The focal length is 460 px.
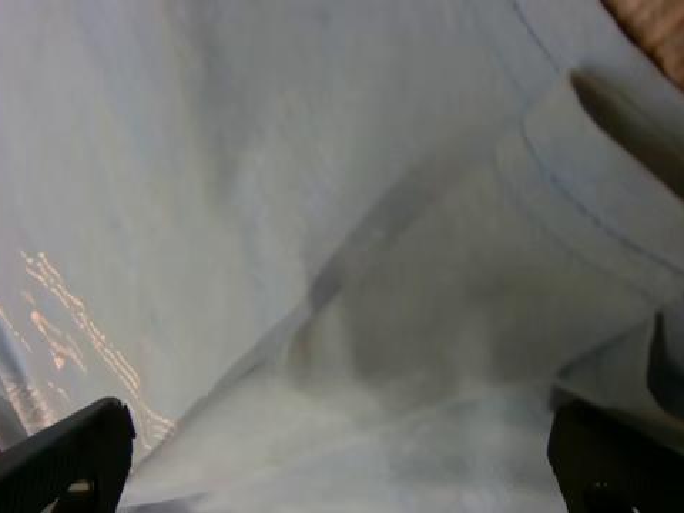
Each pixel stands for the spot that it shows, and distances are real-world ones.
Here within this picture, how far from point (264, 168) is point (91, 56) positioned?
78 millimetres

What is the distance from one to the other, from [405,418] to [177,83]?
0.383 feet

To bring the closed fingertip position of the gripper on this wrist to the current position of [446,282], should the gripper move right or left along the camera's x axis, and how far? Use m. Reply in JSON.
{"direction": "right", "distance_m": 0.024}

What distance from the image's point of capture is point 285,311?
0.479 ft

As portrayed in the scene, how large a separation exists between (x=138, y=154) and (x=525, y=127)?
12.7cm

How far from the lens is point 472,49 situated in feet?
0.278

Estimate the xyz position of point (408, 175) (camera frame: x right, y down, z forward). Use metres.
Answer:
(0.015, -0.018, 0.103)

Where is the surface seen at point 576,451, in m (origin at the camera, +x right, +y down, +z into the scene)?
(0.044, 0.037, 0.086)

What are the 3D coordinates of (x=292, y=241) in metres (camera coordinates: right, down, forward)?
(-0.014, -0.004, 0.131)

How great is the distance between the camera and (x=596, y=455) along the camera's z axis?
8.0 cm

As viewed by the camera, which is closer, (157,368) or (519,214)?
(519,214)

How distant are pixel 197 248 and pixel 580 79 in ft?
0.411

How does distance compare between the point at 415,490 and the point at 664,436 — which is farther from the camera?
the point at 415,490

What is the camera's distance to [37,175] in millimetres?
208

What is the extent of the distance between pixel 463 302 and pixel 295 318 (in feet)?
0.189

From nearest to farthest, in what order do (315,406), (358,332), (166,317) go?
(358,332) → (315,406) → (166,317)

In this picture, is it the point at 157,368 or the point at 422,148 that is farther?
the point at 157,368

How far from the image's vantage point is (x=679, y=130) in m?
0.072

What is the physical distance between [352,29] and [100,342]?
221 millimetres

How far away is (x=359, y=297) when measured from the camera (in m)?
0.125

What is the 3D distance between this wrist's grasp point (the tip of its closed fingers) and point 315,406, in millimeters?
62

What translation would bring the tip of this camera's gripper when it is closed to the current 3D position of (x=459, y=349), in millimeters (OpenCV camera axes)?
(29, -12, 17)

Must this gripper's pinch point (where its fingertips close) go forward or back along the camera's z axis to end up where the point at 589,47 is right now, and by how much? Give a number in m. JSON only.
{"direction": "back", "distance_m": 0.020}

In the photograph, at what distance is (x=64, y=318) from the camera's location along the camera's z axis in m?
0.262

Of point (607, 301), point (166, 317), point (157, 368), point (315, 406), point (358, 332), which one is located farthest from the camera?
point (157, 368)

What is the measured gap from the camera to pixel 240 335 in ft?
0.544

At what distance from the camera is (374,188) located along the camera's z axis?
109 mm
